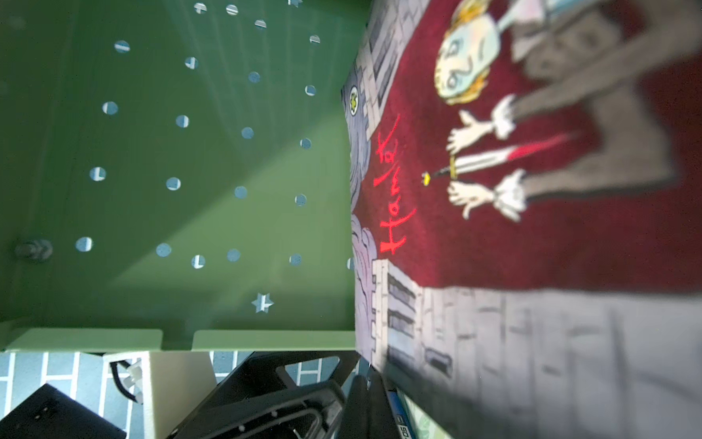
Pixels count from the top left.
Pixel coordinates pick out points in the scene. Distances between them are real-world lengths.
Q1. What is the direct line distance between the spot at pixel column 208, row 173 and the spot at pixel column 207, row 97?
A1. 3.8cm

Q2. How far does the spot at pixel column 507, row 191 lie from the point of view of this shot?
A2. 5.1cm

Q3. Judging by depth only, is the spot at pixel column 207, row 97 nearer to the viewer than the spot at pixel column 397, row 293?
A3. no

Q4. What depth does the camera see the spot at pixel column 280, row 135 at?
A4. 14.7cm

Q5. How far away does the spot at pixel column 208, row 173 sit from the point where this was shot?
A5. 13.7cm

